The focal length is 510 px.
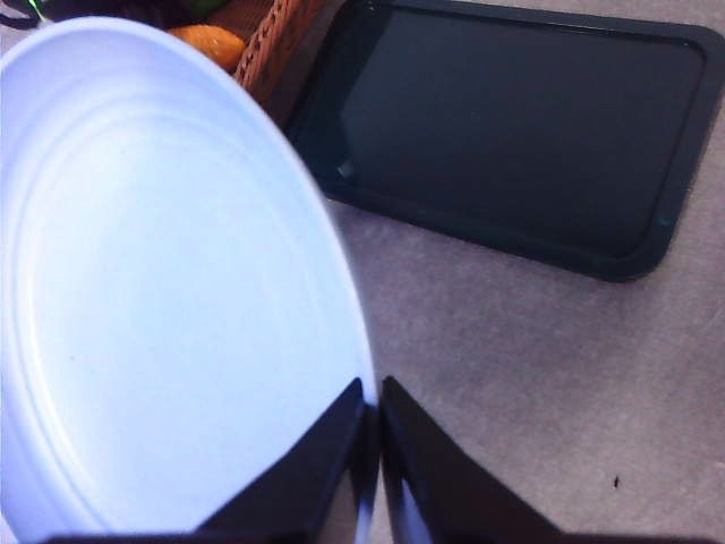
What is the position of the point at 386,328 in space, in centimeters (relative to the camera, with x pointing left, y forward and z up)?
(-1.0, 32.4, -3.7)

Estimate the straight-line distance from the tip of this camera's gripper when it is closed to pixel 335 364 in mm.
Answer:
13

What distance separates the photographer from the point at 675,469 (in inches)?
10.01

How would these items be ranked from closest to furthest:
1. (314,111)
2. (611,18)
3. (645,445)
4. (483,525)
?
(483,525) → (645,445) → (611,18) → (314,111)

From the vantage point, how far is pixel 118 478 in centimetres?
17.8

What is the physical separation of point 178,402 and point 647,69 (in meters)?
0.317

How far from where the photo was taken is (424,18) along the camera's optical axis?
0.377 meters

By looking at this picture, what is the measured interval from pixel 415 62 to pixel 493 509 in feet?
1.151

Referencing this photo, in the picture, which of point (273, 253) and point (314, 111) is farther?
point (314, 111)

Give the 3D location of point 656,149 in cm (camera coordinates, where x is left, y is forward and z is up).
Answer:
(-16.4, 29.6, 7.0)

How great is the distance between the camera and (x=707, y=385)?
0.259 m

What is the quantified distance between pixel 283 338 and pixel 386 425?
4.9 cm

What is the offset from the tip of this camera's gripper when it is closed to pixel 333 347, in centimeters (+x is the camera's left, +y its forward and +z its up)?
(1.1, 0.6, 1.0)

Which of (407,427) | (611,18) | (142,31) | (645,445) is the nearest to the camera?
(407,427)

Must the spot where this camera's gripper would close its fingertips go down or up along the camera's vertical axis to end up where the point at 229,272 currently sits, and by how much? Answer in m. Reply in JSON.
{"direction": "up", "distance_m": 0.029}

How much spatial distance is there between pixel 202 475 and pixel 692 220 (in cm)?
27.6

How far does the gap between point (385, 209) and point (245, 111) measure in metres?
0.227

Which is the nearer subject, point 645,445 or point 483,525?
point 483,525

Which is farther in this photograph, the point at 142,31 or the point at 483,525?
the point at 142,31

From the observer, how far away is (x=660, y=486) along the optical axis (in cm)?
25.4

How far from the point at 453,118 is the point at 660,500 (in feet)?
0.824

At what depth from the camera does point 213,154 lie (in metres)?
0.137

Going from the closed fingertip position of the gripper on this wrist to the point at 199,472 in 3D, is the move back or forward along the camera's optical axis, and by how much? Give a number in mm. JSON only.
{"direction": "forward", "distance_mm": 38}

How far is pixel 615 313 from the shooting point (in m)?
0.283

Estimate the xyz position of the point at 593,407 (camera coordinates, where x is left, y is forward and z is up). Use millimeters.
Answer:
(-118, 274, -73)

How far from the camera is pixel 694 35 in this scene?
30.4 centimetres

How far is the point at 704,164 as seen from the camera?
28.9 cm
